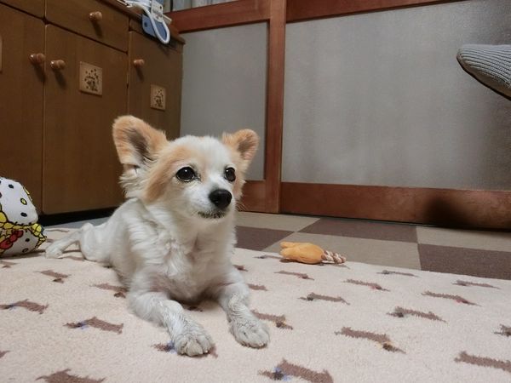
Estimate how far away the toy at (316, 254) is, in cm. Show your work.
Edges: (279, 253), (344, 256)
Real span ≈ 11.2 cm
Span in pixels = √((344 − 279)² + (256 − 253)²) = 65 px
Focal length ≈ 370 px
Depth = focal length × real span / span in pixels = 370 × 11.2 / 65 = 63.8 cm
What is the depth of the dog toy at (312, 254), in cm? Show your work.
Edges: (280, 254), (345, 258)
Real span ≈ 11.3 cm
Span in pixels = √((345 − 280)² + (258 − 254)²) = 65 px
Depth = focal length × real span / span in pixels = 370 × 11.3 / 65 = 64.3 cm
